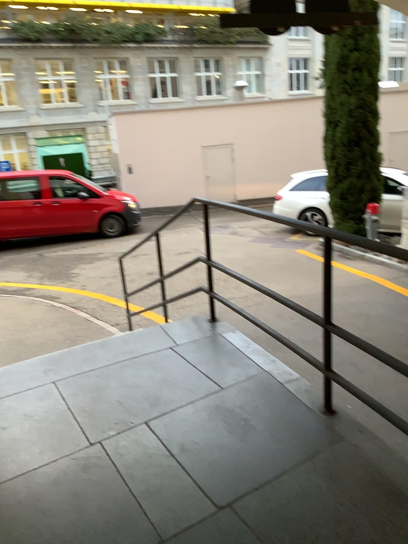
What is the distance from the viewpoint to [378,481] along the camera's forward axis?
1.84 meters

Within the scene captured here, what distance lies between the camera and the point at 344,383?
83.2 inches

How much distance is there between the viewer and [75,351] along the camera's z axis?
3140mm

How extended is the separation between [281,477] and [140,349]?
1467 mm

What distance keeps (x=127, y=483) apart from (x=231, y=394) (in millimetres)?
785

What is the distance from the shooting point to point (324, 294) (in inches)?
84.3

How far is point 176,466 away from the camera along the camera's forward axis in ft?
6.60

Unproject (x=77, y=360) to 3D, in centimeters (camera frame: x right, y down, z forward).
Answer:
(-84, 58, 304)

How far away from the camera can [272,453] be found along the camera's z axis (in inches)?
80.4

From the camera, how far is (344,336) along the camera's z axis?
2.10 m

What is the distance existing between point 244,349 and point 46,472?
140 cm

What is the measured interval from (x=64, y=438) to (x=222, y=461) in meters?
0.80

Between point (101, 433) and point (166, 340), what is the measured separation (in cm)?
103

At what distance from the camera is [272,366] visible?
9.04ft

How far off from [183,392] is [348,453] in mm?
945

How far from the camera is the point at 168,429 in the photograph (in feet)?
7.43

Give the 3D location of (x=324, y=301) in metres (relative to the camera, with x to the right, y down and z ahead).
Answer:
(0.56, 0.14, 2.13)

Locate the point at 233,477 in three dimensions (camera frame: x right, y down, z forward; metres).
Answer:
(0.12, 0.85, 1.92)
